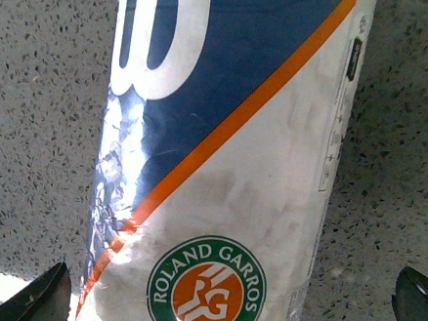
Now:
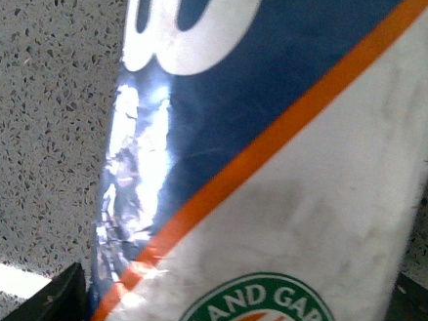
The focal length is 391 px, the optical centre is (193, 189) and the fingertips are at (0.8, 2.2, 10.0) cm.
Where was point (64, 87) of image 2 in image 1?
[68, 100]
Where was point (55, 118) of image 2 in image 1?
[60, 127]
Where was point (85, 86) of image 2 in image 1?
[86, 99]
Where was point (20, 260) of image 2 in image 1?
[28, 251]
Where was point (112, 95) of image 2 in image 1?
[104, 110]
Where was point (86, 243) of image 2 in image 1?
[87, 234]
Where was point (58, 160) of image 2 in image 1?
[62, 162]
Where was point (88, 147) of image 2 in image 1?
[89, 151]
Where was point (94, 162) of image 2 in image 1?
[93, 164]
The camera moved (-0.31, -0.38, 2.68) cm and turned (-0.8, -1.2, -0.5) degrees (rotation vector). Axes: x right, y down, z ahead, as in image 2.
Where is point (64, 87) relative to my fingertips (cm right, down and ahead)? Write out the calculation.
Match in image 1: (68, 100)
Lens distortion: small
With the camera's turn undone = (68, 100) rotated by (0.8, 1.2, 0.5) degrees = (77, 94)
Disparity in x = 77 - 64 = 13 px
Pixels from centre = 77 - 193 = -116 px
Depth = (focal length * move right - pixels from centre * move ahead) / disparity = (391 * (-0.31) - (-116) * 2.68) / 13 = (-121.21 - (-310.88)) / 13 = 189.67 / 13 = 14.6 cm
Right of the camera = (x - centre x) * depth / focal length = (64 - 193) * 14.6 / 391 = -4.8 cm
Down from the camera = (y - centre y) * depth / focal length = (87 - 189) * 14.6 / 391 = -3.8 cm
From the fingertips = (right, down, depth) - fingertips = (-4.8, -3.8, 14.6) - (0.8, 2.2, 10.0) = (-5.6, -6.0, 4.6) cm
Between the fingers? no
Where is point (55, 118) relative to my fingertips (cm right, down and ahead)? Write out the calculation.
Match in image 1: (60, 127)
Lens distortion: small
With the camera's turn undone = (60, 127) rotated by (0.8, 1.2, 0.5) degrees = (69, 121)
Disparity in x = 69 - 55 = 14 px
Pixels from centre = 69 - 193 = -124 px
Depth = (focal length * move right - pixels from centre * move ahead) / disparity = (391 * (-0.31) - (-124) * 2.68) / 14 = (-121.21 - (-332.32)) / 14 = 211.11 / 14 = 15.1 cm
Right of the camera = (x - centre x) * depth / focal length = (55 - 193) * 15.1 / 391 = -5.3 cm
Down from the camera = (y - centre y) * depth / focal length = (118 - 189) * 15.1 / 391 = -2.7 cm
From the fingertips = (right, down, depth) - fingertips = (-5.3, -2.7, 15.1) - (0.8, 2.2, 10.0) = (-6.1, -4.9, 5.1) cm
Between the fingers? no
